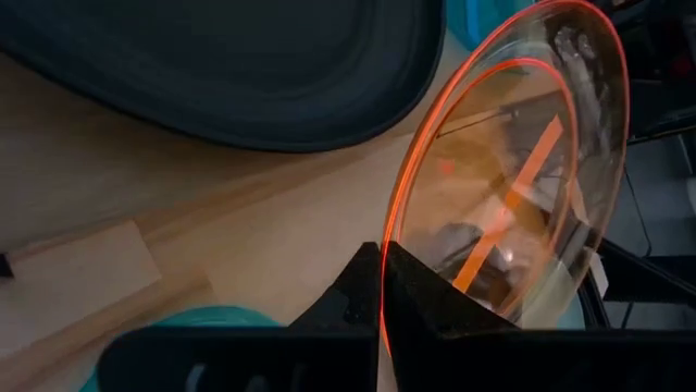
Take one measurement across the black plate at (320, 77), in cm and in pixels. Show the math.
True span ≈ 12.5 cm
Opposite edges: (47, 75), (432, 75)
Span in pixels = 432 - 47 = 385 px
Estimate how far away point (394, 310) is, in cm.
8.3
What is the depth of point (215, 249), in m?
0.25
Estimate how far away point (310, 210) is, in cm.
30.7
